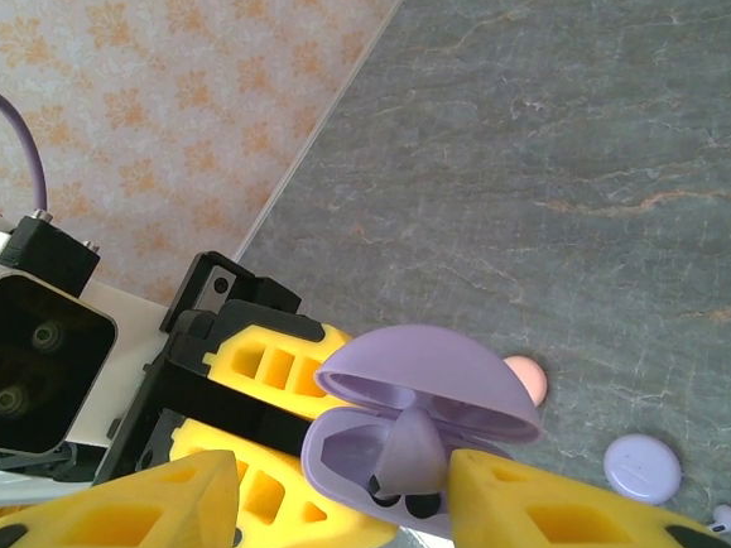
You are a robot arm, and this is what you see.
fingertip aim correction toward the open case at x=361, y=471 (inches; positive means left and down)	-0.2, +0.5
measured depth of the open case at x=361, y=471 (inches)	4.3
